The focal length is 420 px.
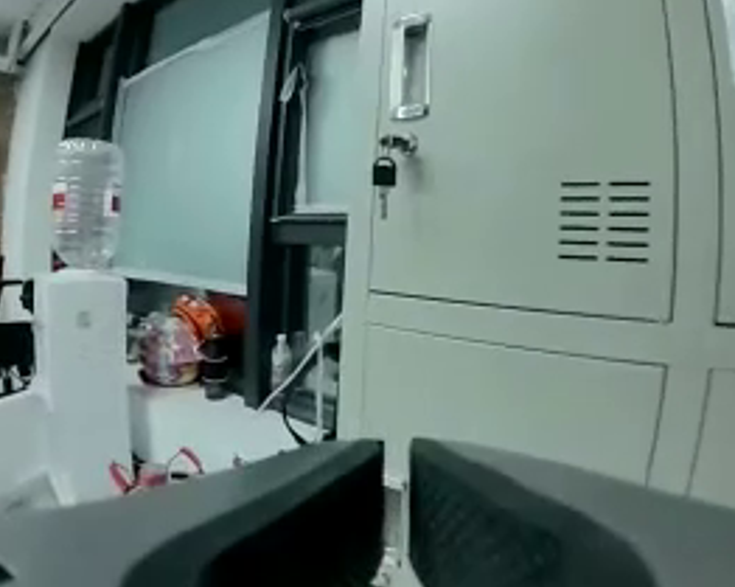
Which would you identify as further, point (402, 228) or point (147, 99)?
point (147, 99)

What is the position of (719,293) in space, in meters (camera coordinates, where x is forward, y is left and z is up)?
(0.238, -0.240, -0.008)

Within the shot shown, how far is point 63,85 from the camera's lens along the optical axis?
2.83 m

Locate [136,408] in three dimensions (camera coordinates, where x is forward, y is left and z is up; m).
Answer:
(1.599, 0.928, -0.482)

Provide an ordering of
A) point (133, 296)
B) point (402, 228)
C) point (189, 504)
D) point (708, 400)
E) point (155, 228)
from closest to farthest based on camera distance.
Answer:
1. point (189, 504)
2. point (708, 400)
3. point (402, 228)
4. point (155, 228)
5. point (133, 296)

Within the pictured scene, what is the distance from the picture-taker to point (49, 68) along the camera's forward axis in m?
2.71

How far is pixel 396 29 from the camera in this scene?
0.36 metres

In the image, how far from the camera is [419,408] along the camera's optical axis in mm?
384

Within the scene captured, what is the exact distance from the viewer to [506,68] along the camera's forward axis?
0.31m

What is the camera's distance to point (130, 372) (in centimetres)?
174.8

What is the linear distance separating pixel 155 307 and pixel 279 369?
3.750 feet

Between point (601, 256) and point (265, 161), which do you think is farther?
point (265, 161)

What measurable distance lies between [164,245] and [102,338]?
0.88 metres

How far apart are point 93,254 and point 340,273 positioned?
0.92m

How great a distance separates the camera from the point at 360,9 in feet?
4.15

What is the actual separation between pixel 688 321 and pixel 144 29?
328.1cm

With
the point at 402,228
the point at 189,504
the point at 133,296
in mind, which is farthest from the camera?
the point at 133,296

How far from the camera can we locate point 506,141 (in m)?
0.32

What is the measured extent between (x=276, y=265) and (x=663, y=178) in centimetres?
140.7

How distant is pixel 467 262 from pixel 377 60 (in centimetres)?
22.4

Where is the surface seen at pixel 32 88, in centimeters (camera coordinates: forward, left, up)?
(281.7, 292.0, 164.5)

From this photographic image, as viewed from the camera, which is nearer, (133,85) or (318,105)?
(318,105)

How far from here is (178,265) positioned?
2052 mm
